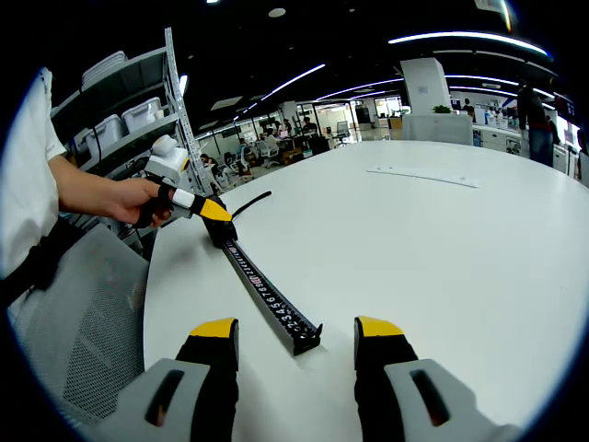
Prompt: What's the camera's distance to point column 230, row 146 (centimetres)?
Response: 537.0 cm

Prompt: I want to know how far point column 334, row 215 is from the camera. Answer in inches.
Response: 12.4 in

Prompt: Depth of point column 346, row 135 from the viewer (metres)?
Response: 5.066 m

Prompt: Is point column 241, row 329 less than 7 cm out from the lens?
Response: nope

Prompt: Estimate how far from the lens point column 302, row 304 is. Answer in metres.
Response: 0.176 m

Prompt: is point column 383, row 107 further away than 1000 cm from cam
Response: nope

